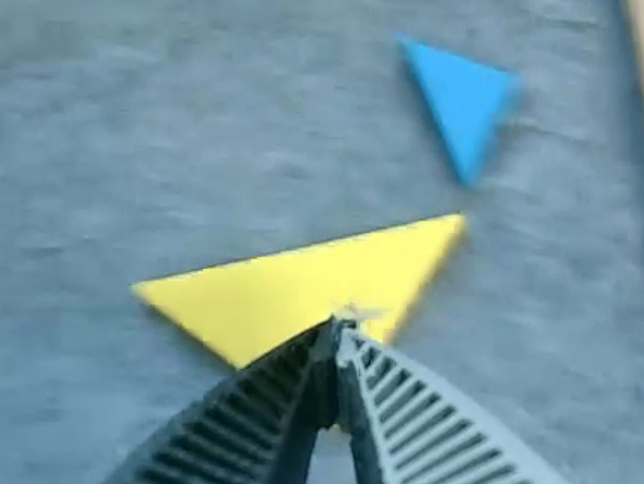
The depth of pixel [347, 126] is two hundred millimetres.
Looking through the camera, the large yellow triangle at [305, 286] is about one hundred eighty-five millimetres away.
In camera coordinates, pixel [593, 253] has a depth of one hundred seventy-five millimetres.
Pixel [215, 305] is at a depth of one hundred ninety-one millimetres.
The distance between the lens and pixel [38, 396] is two hundred two millimetres.
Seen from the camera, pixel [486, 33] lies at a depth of one hundred ninety-six millimetres.
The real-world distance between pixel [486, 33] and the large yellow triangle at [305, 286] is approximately ninety-one millimetres.
